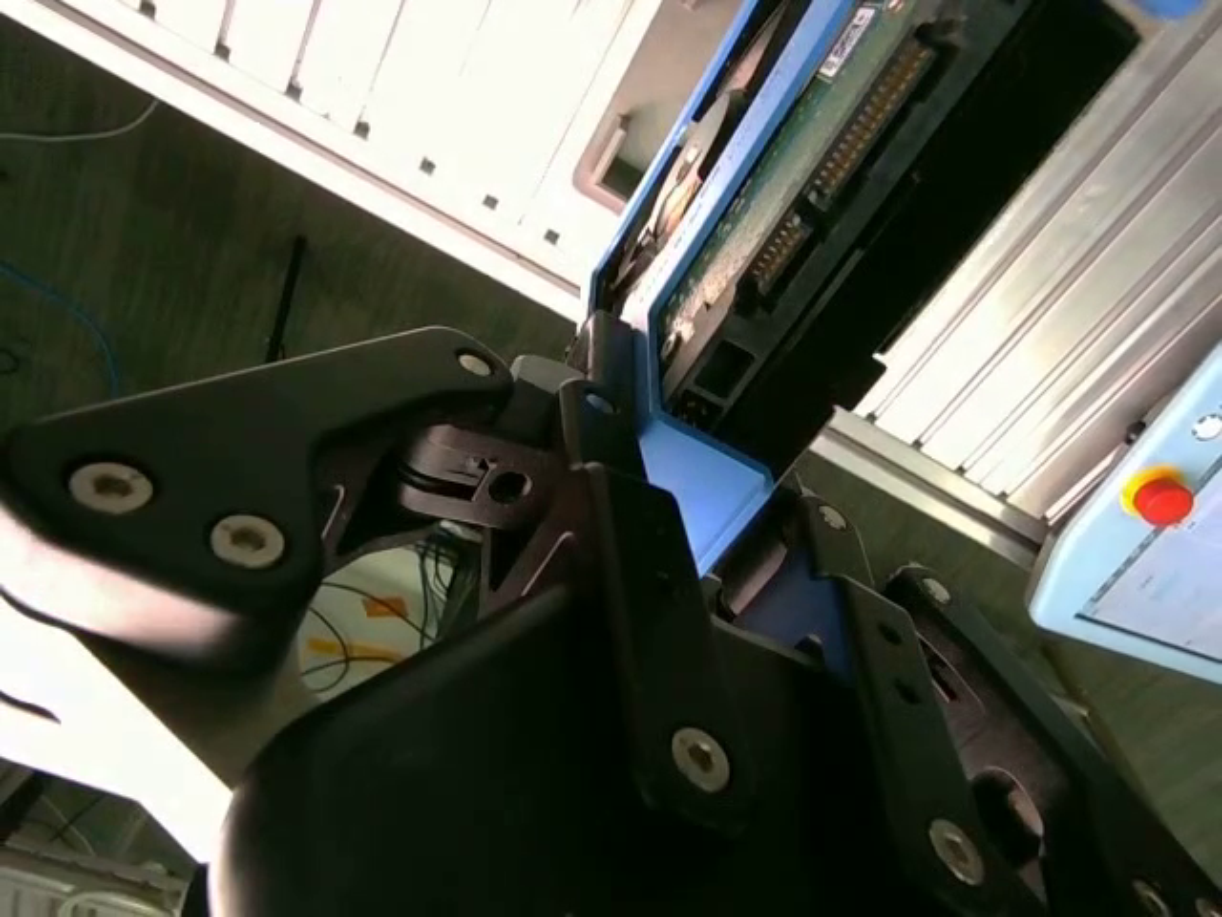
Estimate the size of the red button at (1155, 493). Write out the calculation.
Physical span ≈ 3.8 cm
Edge pixels: (1135, 473), (1182, 520)
Apparent span = √((1182 - 1135)² + (520 - 473)²) = 66 px
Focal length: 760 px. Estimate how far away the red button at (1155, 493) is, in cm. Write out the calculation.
Depth = focal length × physical span / apparent span = 760 × 3.8 / 66 = 43.8 cm
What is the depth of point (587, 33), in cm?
38.6
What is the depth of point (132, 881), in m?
0.865
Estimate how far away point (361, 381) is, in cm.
9.5
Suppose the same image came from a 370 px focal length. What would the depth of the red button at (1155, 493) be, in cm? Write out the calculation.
Depth = focal length × physical span / apparent span = 370 × 3.8 / 66 = 21.3 cm
